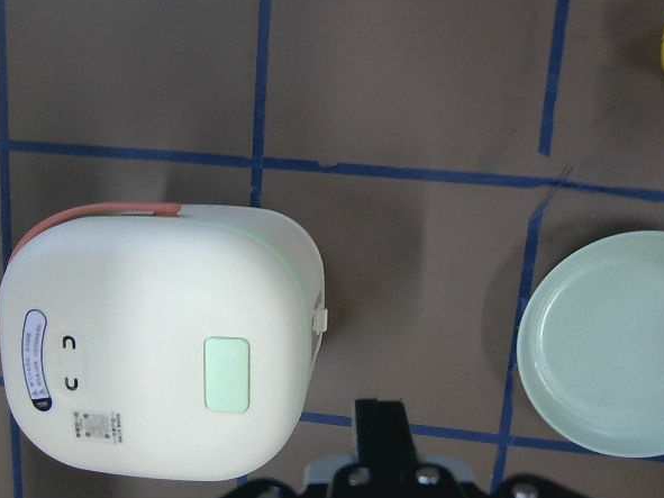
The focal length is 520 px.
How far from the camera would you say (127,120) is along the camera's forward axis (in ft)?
1.553

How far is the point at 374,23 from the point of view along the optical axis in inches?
17.11

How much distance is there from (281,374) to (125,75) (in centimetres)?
31.9

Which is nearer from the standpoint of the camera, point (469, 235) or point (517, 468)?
point (469, 235)

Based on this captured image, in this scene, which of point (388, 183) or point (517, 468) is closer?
point (388, 183)

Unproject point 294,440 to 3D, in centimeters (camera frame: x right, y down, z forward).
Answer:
(-3.6, 18.6, 51.0)

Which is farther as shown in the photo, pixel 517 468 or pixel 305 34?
pixel 517 468

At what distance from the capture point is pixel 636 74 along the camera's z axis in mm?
419

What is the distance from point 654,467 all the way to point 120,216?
1.646ft

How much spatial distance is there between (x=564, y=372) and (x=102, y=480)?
1.553ft

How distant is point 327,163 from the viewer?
459mm

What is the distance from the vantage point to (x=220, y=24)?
449 millimetres

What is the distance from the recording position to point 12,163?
494 mm

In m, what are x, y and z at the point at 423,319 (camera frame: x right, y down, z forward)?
(0.083, 0.064, 0.474)

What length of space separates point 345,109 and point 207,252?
214mm

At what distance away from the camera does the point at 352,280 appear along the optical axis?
0.475 m

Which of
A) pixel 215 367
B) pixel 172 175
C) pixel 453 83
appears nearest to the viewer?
pixel 215 367

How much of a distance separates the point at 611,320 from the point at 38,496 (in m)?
0.601

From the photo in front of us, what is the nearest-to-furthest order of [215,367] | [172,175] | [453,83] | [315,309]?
1. [215,367]
2. [315,309]
3. [453,83]
4. [172,175]

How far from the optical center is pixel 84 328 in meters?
0.300

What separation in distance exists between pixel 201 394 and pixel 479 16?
0.358 metres

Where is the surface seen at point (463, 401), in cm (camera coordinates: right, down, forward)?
(12.2, 14.2, 48.3)

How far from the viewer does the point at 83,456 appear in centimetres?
31.9
